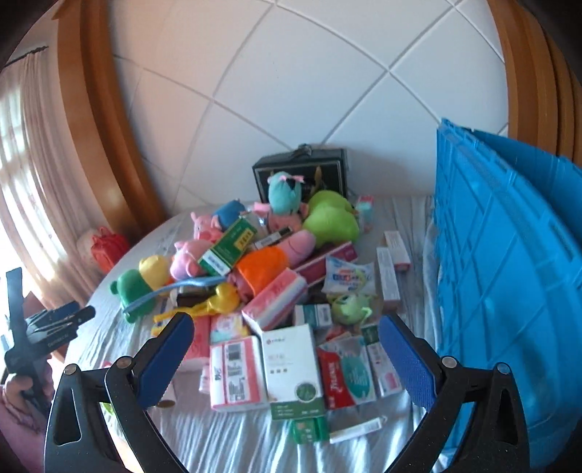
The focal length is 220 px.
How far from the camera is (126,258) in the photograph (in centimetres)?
73.8

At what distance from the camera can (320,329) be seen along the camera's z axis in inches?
13.39

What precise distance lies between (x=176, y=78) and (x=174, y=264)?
72.8 cm

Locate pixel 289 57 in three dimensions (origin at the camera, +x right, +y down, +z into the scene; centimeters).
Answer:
(0.1, -60.1, 52.8)

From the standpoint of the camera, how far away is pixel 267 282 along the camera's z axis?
40.1cm

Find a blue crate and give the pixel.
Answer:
(509, 273)

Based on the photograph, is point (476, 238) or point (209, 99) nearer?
point (476, 238)

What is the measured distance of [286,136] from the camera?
709mm

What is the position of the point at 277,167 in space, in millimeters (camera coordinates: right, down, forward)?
(-34, -236, 641)

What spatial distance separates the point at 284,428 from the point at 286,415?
0.039 m

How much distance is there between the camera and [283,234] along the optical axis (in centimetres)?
52.1

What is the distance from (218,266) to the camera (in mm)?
394

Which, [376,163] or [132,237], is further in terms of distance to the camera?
[132,237]

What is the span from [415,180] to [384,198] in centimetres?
15.6

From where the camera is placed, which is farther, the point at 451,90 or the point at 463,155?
the point at 451,90

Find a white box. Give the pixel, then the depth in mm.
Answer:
(291,360), 285 mm

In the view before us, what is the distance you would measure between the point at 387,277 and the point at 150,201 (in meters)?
1.015

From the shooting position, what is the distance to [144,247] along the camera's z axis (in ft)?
2.512

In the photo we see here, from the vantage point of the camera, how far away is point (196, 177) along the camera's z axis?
878 mm
